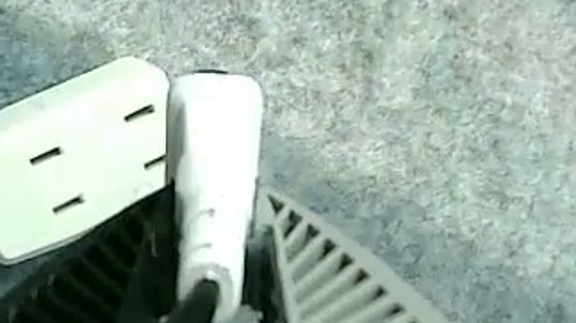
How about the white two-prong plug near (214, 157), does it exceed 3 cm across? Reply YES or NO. NO
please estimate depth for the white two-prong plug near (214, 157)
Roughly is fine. 12 cm
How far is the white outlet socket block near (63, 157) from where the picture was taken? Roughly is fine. 17 cm
